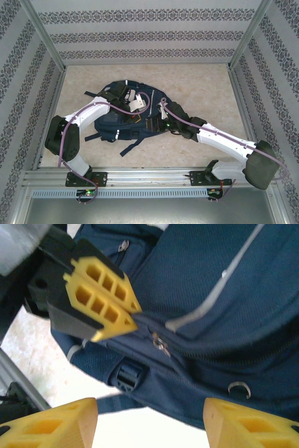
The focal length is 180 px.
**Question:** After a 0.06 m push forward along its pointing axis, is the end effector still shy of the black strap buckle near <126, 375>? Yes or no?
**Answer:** Yes

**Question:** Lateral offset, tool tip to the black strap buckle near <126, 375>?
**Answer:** Left by 0.028 m

